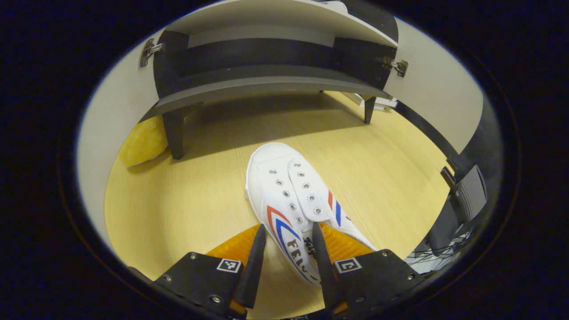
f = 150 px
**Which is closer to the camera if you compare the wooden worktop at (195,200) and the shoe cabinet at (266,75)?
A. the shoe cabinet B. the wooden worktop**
B

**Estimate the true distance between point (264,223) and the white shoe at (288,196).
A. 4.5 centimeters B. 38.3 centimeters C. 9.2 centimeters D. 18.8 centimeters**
A

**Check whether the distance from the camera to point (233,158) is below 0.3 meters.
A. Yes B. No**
A

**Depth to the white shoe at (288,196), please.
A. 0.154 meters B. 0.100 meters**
A

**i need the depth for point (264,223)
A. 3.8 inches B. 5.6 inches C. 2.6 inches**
B

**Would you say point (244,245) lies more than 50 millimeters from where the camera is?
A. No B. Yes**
B

